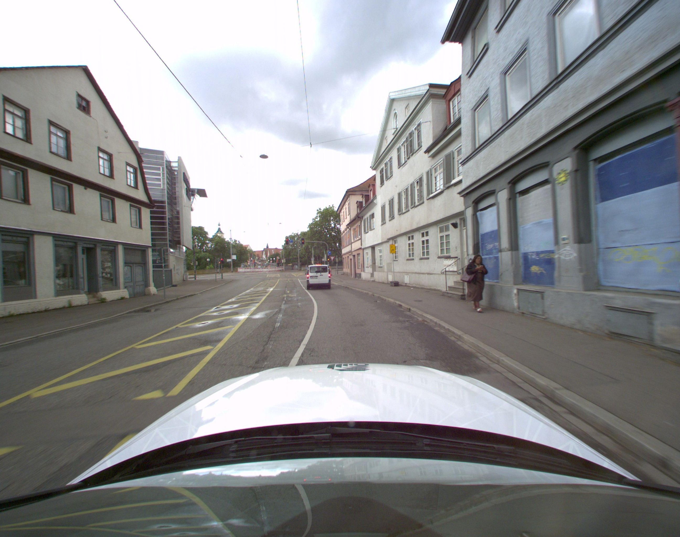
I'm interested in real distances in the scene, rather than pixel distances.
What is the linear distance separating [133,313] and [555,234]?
1481 cm

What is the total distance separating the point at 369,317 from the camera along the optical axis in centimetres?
788

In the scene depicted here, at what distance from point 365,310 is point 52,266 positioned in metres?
15.0

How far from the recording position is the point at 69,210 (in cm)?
1320

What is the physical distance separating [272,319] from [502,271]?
22.7ft

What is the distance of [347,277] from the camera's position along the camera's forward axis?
36.0m

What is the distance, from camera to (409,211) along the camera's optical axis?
52.9 ft

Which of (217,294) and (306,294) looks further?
(217,294)

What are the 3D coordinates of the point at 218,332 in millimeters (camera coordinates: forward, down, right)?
(6469, 1652, -3206)

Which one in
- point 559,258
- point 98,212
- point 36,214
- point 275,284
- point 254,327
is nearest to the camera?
point 559,258

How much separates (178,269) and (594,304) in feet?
129

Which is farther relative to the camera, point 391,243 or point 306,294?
point 391,243

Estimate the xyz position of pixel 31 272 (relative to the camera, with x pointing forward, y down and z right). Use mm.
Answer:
(11337, 228, -13959)

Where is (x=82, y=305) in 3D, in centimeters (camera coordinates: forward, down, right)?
(1327, 197, -1369)

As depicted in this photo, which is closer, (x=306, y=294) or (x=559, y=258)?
(x=559, y=258)

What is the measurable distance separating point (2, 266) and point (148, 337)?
32.5 feet

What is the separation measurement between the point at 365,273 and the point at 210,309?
18878mm

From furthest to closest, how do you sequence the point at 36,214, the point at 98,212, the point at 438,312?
the point at 98,212 → the point at 36,214 → the point at 438,312

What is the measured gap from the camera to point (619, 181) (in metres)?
4.18

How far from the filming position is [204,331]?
6698 mm

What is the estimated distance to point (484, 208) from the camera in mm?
8207

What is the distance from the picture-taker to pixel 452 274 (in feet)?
39.4

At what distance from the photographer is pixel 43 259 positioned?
11745mm
